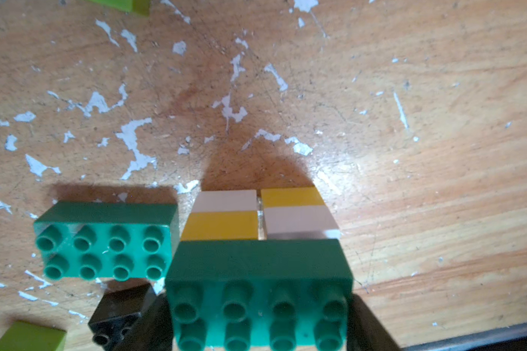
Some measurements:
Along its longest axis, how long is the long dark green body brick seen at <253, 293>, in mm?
about 61 millimetres
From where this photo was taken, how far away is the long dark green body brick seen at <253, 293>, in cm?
about 8.5 centimetres
